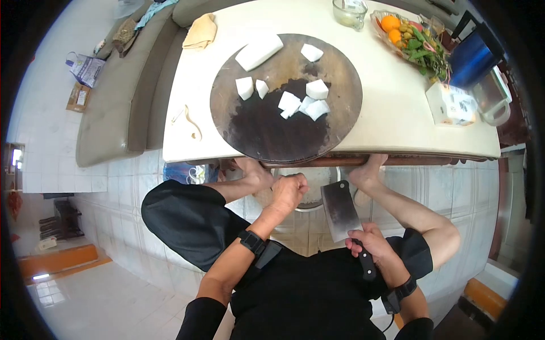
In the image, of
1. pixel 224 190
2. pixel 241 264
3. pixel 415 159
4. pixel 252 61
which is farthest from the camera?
pixel 415 159

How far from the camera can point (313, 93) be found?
0.880 feet

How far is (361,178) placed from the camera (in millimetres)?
554

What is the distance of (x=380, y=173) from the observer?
27.31 inches

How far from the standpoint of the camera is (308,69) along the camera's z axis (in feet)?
0.957

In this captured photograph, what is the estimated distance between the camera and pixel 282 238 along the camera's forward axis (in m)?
0.793

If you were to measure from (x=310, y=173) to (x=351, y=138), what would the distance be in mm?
421

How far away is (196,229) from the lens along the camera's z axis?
1.175ft

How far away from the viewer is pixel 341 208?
0.417m

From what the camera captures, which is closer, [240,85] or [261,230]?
[240,85]

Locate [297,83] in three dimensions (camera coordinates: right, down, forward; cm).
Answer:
(5.0, -18.3, 29.5)

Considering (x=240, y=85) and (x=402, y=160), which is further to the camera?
(x=402, y=160)

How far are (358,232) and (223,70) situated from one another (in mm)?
468

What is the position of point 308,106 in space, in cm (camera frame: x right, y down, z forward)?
(6.6, -12.9, 28.5)

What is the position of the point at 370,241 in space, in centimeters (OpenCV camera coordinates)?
(20.4, 12.9, 30.1)

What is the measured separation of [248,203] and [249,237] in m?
0.481

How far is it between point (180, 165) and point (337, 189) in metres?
0.686

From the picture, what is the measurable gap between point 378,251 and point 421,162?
1.883ft

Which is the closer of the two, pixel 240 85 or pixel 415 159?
pixel 240 85

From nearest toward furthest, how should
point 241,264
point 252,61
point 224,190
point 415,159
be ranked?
point 252,61 < point 241,264 < point 224,190 < point 415,159

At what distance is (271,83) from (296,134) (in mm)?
120

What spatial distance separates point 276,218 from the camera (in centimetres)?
38.3

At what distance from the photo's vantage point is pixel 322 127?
0.285 metres
